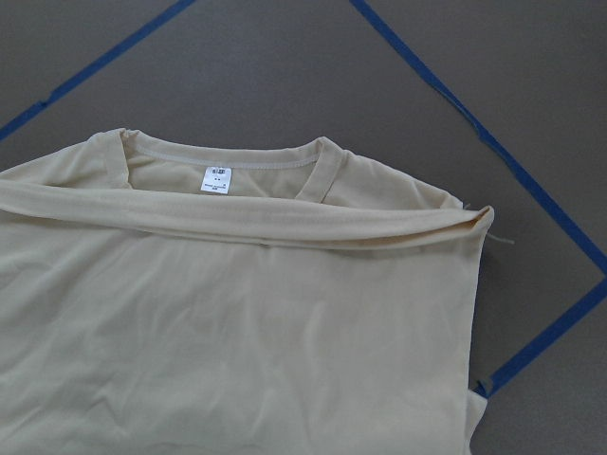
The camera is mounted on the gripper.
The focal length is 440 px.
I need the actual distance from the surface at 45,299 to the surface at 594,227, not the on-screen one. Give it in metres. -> 0.419
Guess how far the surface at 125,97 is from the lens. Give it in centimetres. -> 37.1
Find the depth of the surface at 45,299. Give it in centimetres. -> 33.9
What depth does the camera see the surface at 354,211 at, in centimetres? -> 33.1
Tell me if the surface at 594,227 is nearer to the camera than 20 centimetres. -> no
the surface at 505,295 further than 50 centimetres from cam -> no
